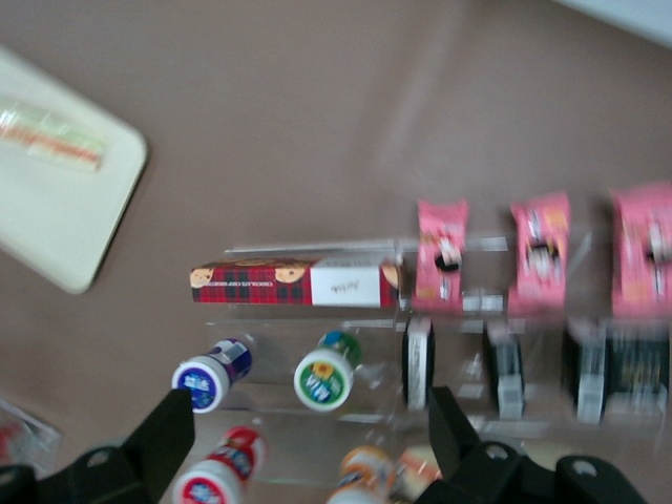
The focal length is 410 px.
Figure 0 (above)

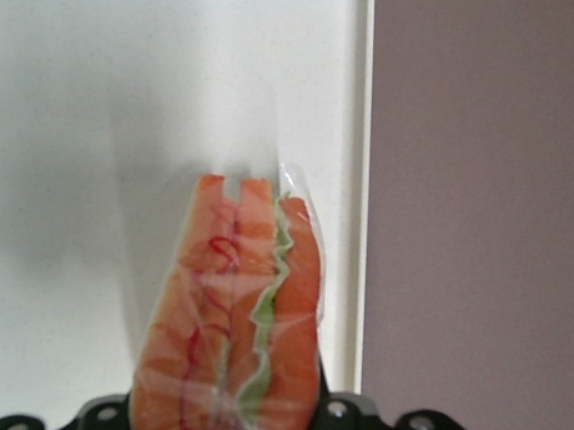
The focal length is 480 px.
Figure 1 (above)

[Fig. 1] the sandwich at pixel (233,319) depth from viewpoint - 5 inches
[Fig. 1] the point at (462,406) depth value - 10 inches
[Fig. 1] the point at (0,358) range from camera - 8 inches
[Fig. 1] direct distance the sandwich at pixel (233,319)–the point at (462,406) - 7 inches
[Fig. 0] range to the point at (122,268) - 24 inches
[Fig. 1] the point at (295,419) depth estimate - 4 inches
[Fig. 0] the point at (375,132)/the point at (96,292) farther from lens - the point at (96,292)
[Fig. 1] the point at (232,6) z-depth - 8 inches
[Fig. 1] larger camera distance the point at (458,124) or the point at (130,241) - the point at (458,124)
